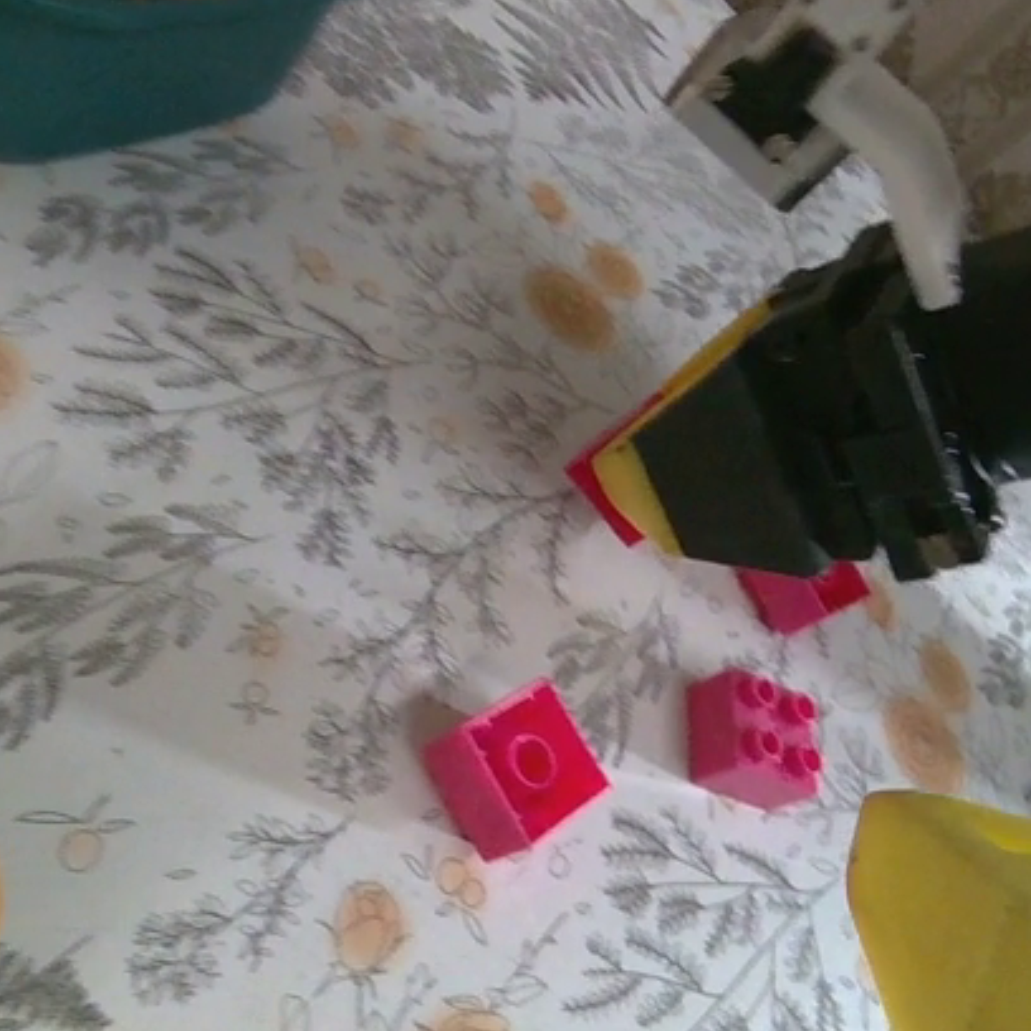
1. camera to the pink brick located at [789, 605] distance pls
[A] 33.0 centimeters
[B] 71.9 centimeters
[A] 33.0 centimeters
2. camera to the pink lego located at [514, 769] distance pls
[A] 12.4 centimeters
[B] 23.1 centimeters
[B] 23.1 centimeters
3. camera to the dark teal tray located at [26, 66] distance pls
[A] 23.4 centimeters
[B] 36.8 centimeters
[A] 23.4 centimeters
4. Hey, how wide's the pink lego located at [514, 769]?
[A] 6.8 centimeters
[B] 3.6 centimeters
[B] 3.6 centimeters
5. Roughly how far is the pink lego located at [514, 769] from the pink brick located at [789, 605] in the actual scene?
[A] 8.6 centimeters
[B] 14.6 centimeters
[B] 14.6 centimeters
